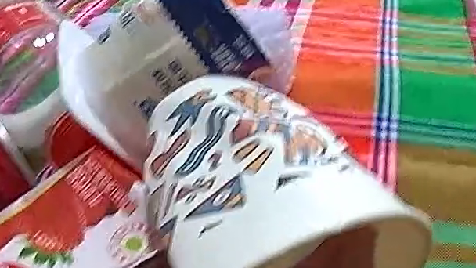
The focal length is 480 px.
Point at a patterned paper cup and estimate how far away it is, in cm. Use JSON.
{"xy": [253, 184], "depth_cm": 10.7}
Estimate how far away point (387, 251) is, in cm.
11.9
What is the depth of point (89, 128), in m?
0.140
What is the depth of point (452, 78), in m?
0.216
